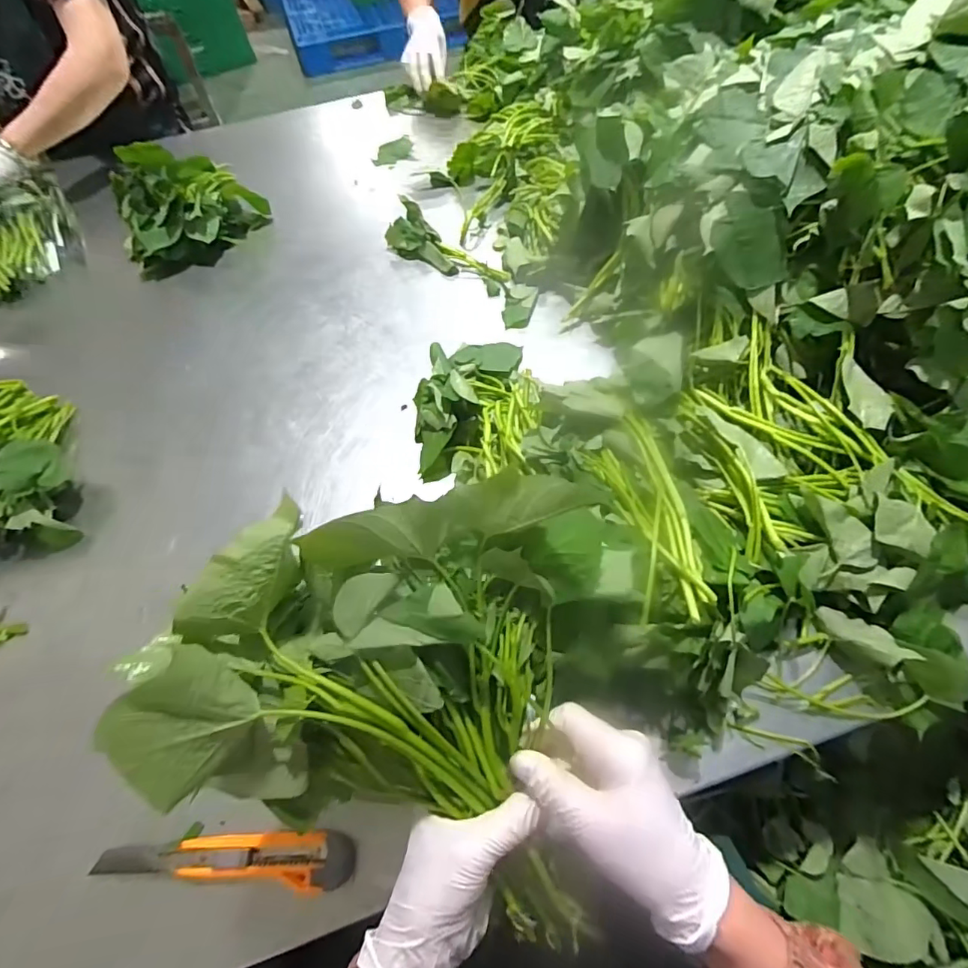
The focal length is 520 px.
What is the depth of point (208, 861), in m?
0.40
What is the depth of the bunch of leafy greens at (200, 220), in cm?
77.9
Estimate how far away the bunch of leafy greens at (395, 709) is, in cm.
32.6
